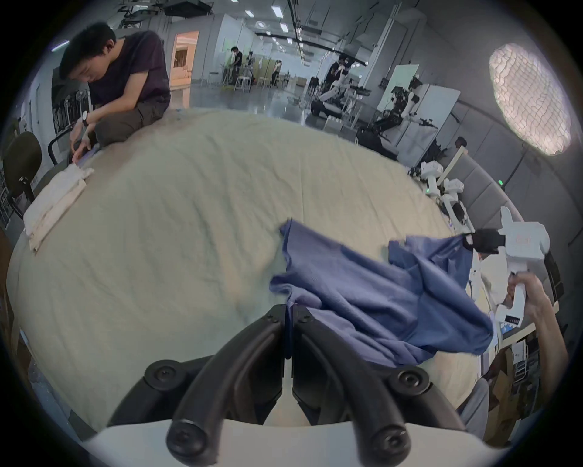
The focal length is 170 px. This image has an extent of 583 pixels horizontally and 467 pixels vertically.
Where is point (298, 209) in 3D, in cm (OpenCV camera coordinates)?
(1.2, -5.0, 34.1)

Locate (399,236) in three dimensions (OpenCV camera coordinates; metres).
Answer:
(0.280, 0.006, 0.393)

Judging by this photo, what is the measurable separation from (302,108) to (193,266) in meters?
4.50

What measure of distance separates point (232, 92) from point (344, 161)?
15.907 feet

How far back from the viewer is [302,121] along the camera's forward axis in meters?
2.65

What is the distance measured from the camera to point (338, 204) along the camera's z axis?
1.289 feet

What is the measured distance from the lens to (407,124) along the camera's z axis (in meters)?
2.41

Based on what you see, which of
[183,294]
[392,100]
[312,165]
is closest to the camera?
[183,294]

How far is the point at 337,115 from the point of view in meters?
2.95

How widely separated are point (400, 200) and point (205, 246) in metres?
0.61

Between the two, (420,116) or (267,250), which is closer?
(267,250)

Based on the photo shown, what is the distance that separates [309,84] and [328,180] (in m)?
6.15

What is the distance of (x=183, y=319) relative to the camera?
0.17 meters

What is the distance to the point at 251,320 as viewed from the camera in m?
0.19

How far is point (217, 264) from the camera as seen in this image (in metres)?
0.23

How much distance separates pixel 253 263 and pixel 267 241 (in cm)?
4.6

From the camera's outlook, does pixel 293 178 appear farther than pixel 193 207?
Yes

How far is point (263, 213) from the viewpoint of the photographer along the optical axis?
0.31 meters

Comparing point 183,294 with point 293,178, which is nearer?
point 183,294

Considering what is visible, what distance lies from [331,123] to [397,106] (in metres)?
1.32

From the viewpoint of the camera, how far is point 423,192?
0.72m

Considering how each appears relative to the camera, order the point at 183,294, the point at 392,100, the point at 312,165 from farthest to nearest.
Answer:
the point at 392,100 > the point at 312,165 > the point at 183,294

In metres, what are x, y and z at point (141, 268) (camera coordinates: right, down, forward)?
(-0.215, 0.049, 0.181)
